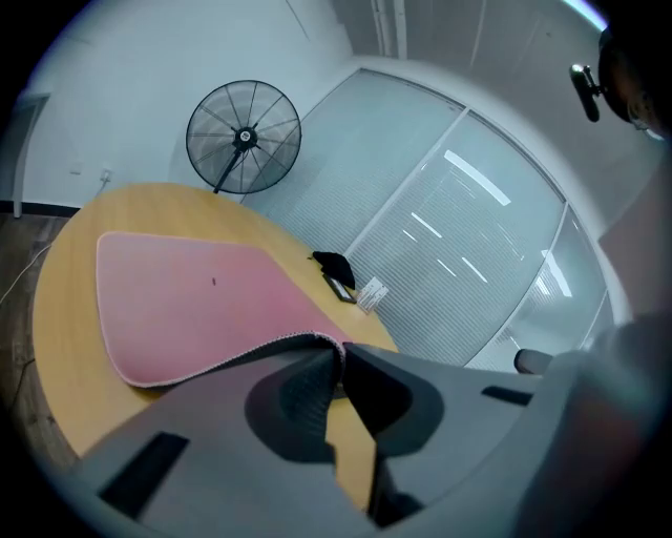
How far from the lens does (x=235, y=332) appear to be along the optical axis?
0.185 meters

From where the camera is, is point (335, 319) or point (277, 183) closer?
point (335, 319)

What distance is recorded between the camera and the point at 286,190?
42.45 inches

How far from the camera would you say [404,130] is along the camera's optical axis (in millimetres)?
832

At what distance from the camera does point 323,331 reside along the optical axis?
1.098 ft

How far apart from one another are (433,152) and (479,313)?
104.6 cm

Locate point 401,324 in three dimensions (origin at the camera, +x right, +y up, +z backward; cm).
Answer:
(38.5, -32.7, -88.0)

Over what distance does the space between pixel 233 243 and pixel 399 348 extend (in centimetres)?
99.6

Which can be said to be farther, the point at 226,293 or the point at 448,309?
the point at 448,309

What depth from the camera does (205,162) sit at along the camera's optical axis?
0.706 m

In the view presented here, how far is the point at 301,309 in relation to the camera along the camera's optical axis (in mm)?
348

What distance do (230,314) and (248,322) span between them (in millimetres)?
29

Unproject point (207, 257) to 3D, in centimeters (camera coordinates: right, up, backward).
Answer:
(-24.0, 2.1, -24.6)

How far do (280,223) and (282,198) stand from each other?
7.70 inches

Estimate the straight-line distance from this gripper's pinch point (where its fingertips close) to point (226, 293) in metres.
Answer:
0.218

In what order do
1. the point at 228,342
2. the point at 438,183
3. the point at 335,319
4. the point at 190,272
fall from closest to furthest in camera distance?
the point at 228,342 < the point at 190,272 < the point at 335,319 < the point at 438,183

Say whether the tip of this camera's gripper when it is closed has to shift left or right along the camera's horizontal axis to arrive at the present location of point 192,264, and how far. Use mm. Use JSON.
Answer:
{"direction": "left", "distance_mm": 245}

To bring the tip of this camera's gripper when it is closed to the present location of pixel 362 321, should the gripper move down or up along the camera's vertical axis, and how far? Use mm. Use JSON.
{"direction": "down", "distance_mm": 133}

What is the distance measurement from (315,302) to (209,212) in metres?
0.404

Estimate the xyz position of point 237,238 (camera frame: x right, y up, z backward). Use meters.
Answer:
(-0.274, 0.087, -0.393)

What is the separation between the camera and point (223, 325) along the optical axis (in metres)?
0.178

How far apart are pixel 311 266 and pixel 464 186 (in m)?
1.026

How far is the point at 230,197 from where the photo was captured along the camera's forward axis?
3.701 ft

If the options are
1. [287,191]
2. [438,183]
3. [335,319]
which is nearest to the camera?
[335,319]

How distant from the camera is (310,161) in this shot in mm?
1021

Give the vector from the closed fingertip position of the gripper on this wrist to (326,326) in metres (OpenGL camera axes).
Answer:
(-0.034, -0.081, -0.250)

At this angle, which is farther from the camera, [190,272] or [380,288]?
[380,288]
